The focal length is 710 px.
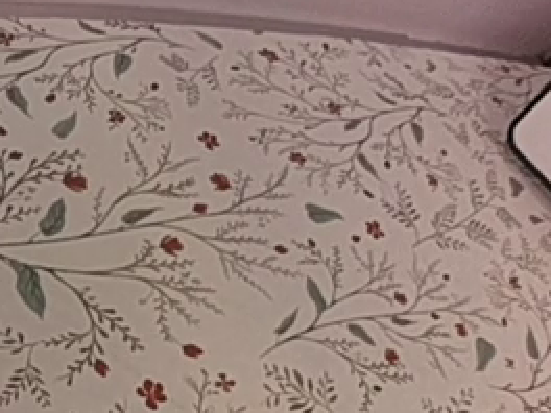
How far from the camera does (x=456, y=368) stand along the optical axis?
0.489m

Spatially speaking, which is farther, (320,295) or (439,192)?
(439,192)

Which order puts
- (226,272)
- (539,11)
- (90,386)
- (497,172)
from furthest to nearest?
(539,11), (497,172), (226,272), (90,386)

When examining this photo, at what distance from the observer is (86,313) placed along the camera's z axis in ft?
1.267

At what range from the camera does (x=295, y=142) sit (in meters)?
0.566

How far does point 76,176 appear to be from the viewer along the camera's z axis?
0.445 meters

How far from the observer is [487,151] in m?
0.698

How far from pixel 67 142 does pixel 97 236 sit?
7.8cm

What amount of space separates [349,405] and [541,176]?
14.24 inches

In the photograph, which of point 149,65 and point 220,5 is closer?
point 149,65

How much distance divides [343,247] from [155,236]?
144 mm

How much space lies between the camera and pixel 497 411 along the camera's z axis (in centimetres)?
48.3

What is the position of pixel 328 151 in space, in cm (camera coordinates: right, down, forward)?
(4.3, -4.5, 57.8)

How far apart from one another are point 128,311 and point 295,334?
109 mm

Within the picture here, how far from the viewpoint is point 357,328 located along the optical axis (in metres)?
0.472

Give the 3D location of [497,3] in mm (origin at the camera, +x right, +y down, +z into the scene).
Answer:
(276, -245, 823)

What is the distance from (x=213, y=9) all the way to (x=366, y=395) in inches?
14.98

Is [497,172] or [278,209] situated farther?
[497,172]

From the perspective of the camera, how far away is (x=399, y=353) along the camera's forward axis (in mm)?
474

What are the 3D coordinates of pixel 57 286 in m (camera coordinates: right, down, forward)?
(-0.124, 0.046, 0.389)

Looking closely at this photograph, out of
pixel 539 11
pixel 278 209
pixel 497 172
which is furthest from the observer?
pixel 539 11

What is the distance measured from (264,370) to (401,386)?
10.2cm

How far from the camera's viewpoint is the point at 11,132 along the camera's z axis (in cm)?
44.4
